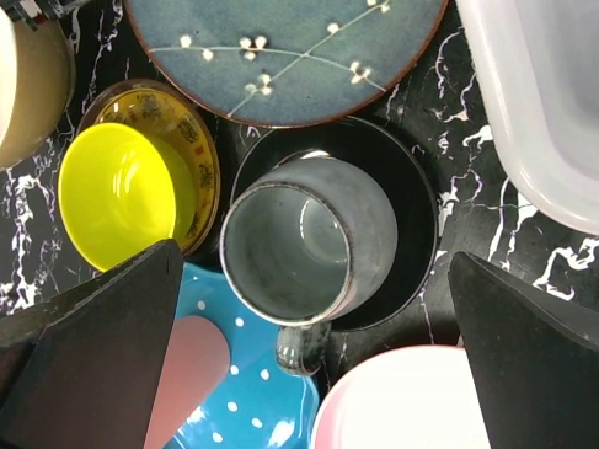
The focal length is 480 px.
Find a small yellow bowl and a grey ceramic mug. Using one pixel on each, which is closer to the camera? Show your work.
Small yellow bowl: at (127, 185), depth: about 39.4 cm
Grey ceramic mug: at (309, 234), depth: about 34.5 cm
Compare the depths: 34.5 < 39.4
Closer: grey ceramic mug
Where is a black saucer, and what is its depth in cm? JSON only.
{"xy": [351, 139], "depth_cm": 31.1}
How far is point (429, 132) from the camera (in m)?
0.307
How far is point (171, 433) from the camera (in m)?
0.320
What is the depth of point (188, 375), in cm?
33.9
